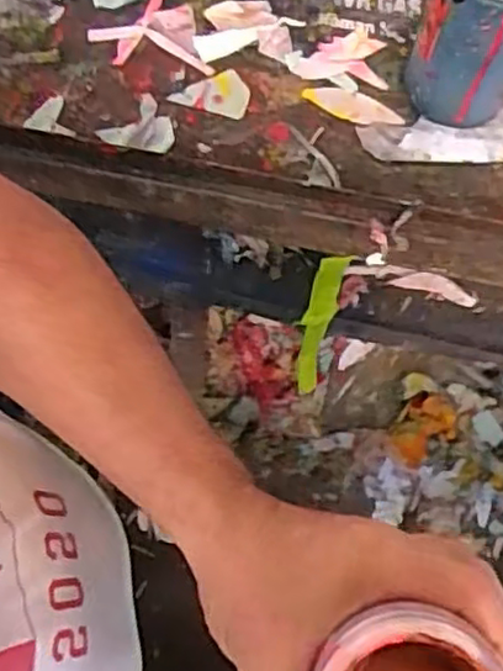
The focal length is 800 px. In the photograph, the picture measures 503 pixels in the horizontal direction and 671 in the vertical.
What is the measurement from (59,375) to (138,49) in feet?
1.40

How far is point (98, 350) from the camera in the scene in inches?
16.57

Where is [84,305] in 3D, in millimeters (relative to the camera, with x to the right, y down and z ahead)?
(-88, -16, 426)

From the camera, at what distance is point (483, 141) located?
710mm

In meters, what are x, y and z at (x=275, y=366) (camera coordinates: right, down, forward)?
(0.046, 0.058, 1.527)

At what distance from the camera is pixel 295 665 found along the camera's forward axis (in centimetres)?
37.5

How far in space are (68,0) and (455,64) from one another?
0.38 m

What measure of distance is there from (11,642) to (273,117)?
19.53 inches

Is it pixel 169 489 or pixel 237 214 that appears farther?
pixel 237 214

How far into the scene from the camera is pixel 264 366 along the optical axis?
1.53 m

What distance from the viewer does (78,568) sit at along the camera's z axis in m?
0.45

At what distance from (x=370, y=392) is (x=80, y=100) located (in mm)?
972

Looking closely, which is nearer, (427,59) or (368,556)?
(368,556)

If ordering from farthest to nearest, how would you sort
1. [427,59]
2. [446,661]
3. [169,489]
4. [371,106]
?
[371,106], [427,59], [169,489], [446,661]

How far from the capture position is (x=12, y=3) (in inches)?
29.10

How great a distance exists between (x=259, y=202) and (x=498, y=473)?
1.07m

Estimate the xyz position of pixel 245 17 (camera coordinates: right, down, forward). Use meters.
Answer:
(-0.005, -0.305, 0.751)

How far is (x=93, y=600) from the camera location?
45.2cm

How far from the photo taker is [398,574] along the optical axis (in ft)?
1.24

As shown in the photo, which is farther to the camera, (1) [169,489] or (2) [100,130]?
(2) [100,130]

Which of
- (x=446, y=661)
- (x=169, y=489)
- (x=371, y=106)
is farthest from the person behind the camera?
(x=371, y=106)

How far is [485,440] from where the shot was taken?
1.59 meters

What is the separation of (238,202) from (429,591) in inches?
15.63
